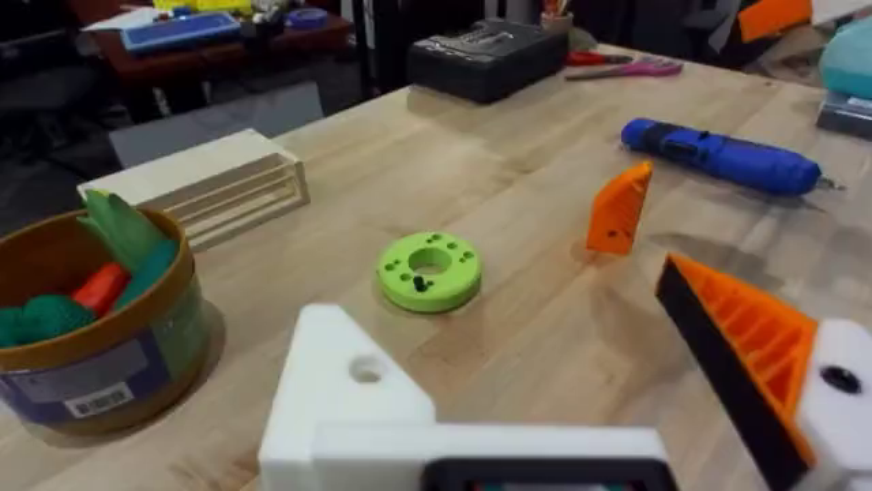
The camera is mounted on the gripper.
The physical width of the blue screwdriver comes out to 4.3 centimetres.
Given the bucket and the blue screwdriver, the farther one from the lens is the blue screwdriver.
